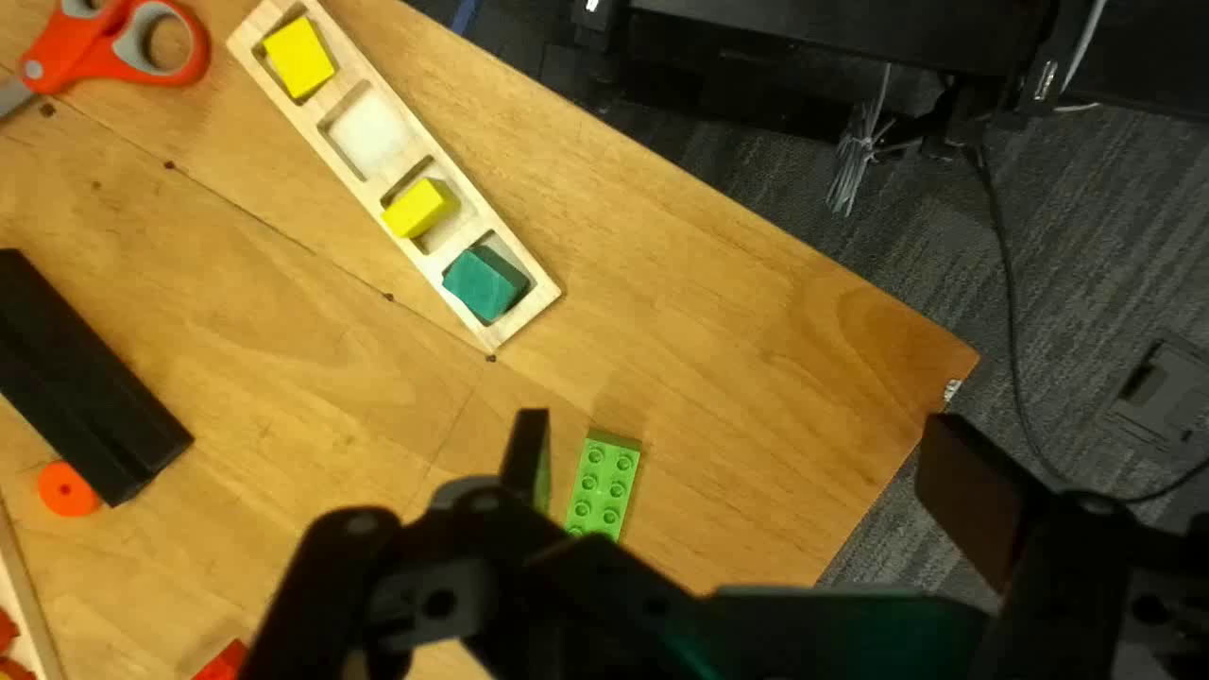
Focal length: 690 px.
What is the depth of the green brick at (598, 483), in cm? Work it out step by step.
Actual size ≈ 3.2 cm
Edge pixels: (575, 478), (632, 492)
Size in the image = √((632 - 575)² + (492 - 478)²) = 59 px
Depth = focal length · actual size / size in the image = 690 · 3.2 / 59 = 37.4 cm
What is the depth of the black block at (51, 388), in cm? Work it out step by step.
Actual size ≈ 6.7 cm
Edge pixels: (22, 416), (103, 340)
Size in the image = √((103 - 22)² + (416 - 340)²) = 111 px
Depth = focal length · actual size / size in the image = 690 · 6.7 / 111 = 41.6 cm
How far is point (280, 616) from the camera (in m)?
0.088
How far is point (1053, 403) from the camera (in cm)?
125.6
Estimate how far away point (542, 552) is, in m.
0.096
